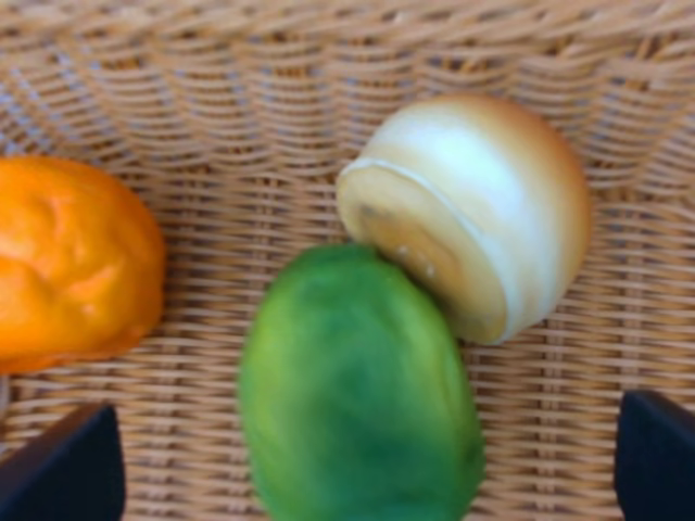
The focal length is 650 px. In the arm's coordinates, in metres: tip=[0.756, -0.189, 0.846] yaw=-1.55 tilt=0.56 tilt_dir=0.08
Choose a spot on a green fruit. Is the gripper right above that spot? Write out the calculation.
Green fruit: at (358, 402)
Going straight down, the gripper lands at: (371, 419)
Gap right in the picture ≈ -0.003 m
Gap up in the picture ≈ 0.004 m
Picture right, in the arm's axes = (cos(yaw), sin(yaw)) = (cos(-1.55), sin(-1.55)) = (0.021, -1.000)
Picture up, in the arm's axes = (-sin(yaw), cos(yaw)) = (1.000, 0.021)
Move = gap right × picture right + gap up × picture up = -0.003 × (0.021, -1.000) + 0.004 × (1.000, 0.021) = (0.004, 0.003) m
Goal = tip + move = (0.756, -0.189) + (0.004, 0.003) = (0.760, -0.186) m
Distance to move = √(0.004² + 0.003²) = 0.005 m
Lined up (within 0.02 m)? 0.005 < 0.02, so yes
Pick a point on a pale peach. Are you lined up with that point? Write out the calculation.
Pale peach: at (478, 207)
Going straight down, the gripper lands at: (371, 419)
Gap right in the picture ≈ 0.027 m
Gap up in the picture ≈ 0.050 m
Picture right, in the arm's axes = (cos(yaw), sin(yaw)) = (cos(-1.55), sin(-1.55)) = (0.021, -1.000)
Picture up, in the arm's axes = (-sin(yaw), cos(yaw)) = (1.000, 0.021)
Move = gap right × picture right + gap up × picture up = 0.027 × (0.021, -1.000) + 0.050 × (1.000, 0.021) = (0.051, -0.026) m
Goal = tip + move = (0.756, -0.189) + (0.051, -0.026) = (0.807, -0.215) m
Distance to move = √(0.051² + (-0.026)²) = 0.057 m
Lined up (within 0.02 m)? 0.057 ≥ 0.02, so no
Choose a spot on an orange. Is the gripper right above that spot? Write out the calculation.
Orange: at (71, 261)
Going straight down, the gripper lands at: (371, 419)
Gap right in the picture ≈ -0.074 m
Gap up in the picture ≈ 0.040 m
Picture right, in the arm's axes = (cos(yaw), sin(yaw)) = (cos(-1.55), sin(-1.55)) = (0.021, -1.000)
Picture up, in the arm's axes = (-sin(yaw), cos(yaw)) = (1.000, 0.021)
Move = gap right × picture right + gap up × picture up = -0.074 × (0.021, -1.000) + 0.040 × (1.000, 0.021) = (0.038, 0.075) m
Goal = tip + move = (0.756, -0.189) + (0.038, 0.075) = (0.794, -0.114) m
Distance to move = √(0.038² + 0.075²) = 0.084 m
Lined up (within 0.02 m)? 0.084 ≥ 0.02, so no
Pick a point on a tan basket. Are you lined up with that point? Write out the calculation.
Tan basket: at (217, 64)
Going straight down, the gripper lands at: (371, 419)
Gap right in the picture ≈ -0.043 m
Gap up in the picture ≈ 0.099 m
Picture right, in the arm's axes = (cos(yaw), sin(yaw)) = (cos(-1.55), sin(-1.55)) = (0.021, -1.000)
Picture up, in the arm's axes = (-sin(yaw), cos(yaw)) = (1.000, 0.021)
Move = gap right × picture right + gap up × picture up = -0.043 × (0.021, -1.000) + 0.099 × (1.000, 0.021) = (0.098, 0.045) m
Goal = tip + move = (0.756, -0.189) + (0.098, 0.045) = (0.854, -0.144) m
Distance to move = √(0.098² + 0.045²) = 0.108 m
Lined up (within 0.02 m)? 0.108 ≥ 0.02, so no
